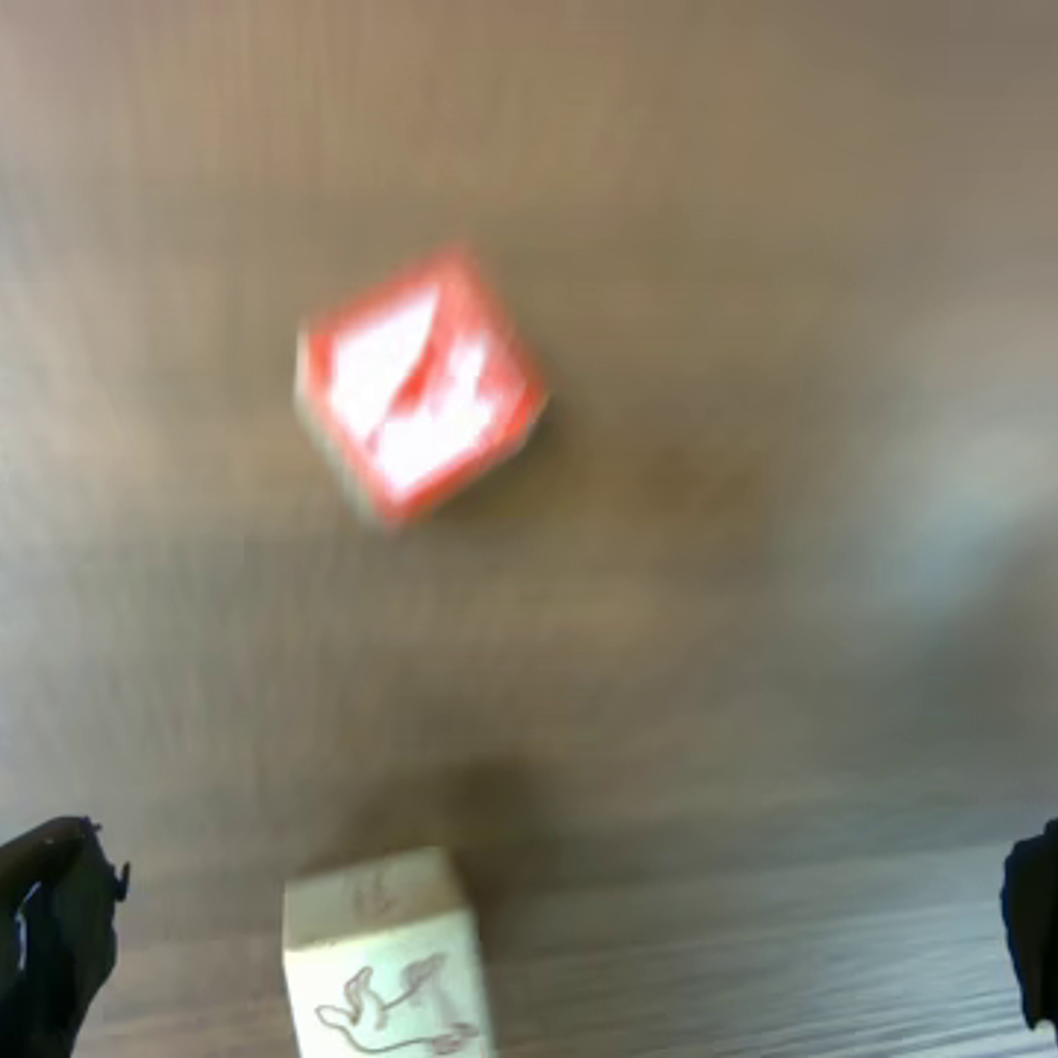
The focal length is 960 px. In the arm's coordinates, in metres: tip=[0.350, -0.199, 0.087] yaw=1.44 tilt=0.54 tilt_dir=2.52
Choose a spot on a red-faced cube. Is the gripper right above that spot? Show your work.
Red-faced cube: pixel (418, 383)
Spot straight below the gripper: (441, 707)
Error right in the picture ≈ -0.009 m
Error up in the picture ≈ 0.058 m
Picture right, in the arm's axes = (cos(yaw), sin(yaw)) = (cos(1.44), sin(1.44)) = (0.130, 0.991)
Picture up, in the arm's axes = (-sin(yaw), cos(yaw)) = (-0.991, 0.130)
Move = error right × picture right + error up × picture up = -0.009 × (0.130, 0.991) + 0.058 × (-0.991, 0.130) = (-0.059, -0.001) m
Target = tip + move = (0.350, -0.199) + (-0.059, -0.001) = (0.291, -0.200) m
Distance to move = √((-0.059)² + (-0.001)²) = 0.059 m
Lined up (within 0.02 m)? 0.059 ≥ 0.02, so no
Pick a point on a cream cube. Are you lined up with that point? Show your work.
Cream cube: pixel (386, 956)
Spot straight below the gripper: (441, 707)
Error right in the picture ≈ -0.012 m
Error up in the picture ≈ -0.037 m
Picture right, in the arm's axes = (cos(yaw), sin(yaw)) = (cos(1.44), sin(1.44)) = (0.130, 0.991)
Picture up, in the arm's axes = (-sin(yaw), cos(yaw)) = (-0.991, 0.130)
Move = error right × picture right + error up × picture up = -0.012 × (0.130, 0.991) + (-0.037) × (-0.991, 0.130) = (0.035, -0.017) m
Target = tip + move = (0.350, -0.199) + (0.035, -0.017) = (0.385, -0.216) m
Distance to move = √(0.035² + (-0.017)²) = 0.039 m
Lined up (within 0.02 m)? 0.039 ≥ 0.02, so no
